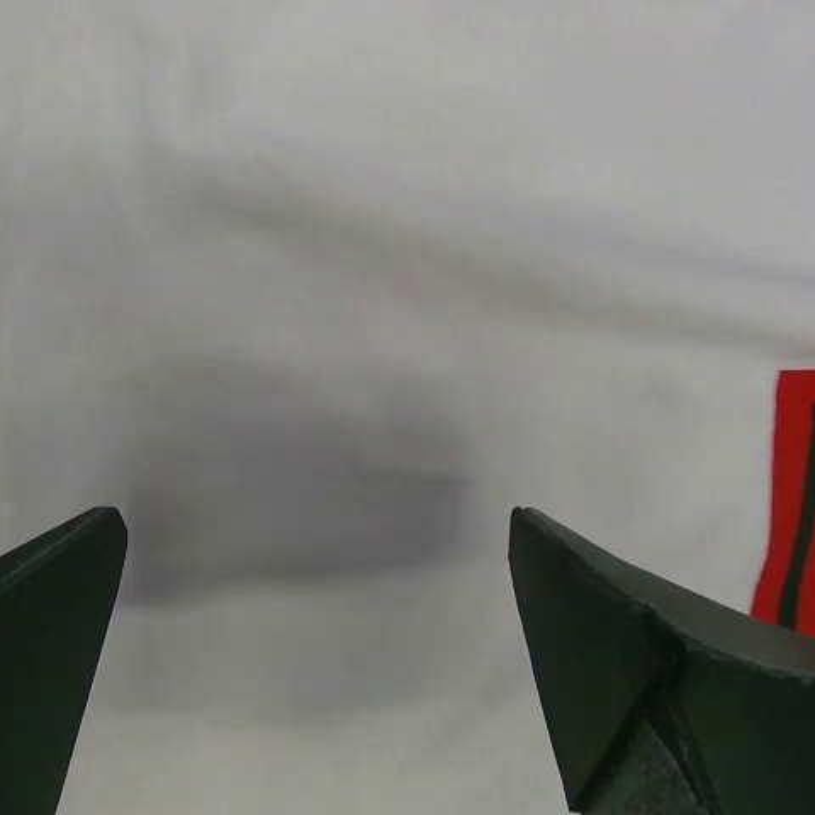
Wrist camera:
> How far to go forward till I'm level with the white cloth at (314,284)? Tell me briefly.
Around 4.3 cm to go.
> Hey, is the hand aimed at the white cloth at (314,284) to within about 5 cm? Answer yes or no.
Yes
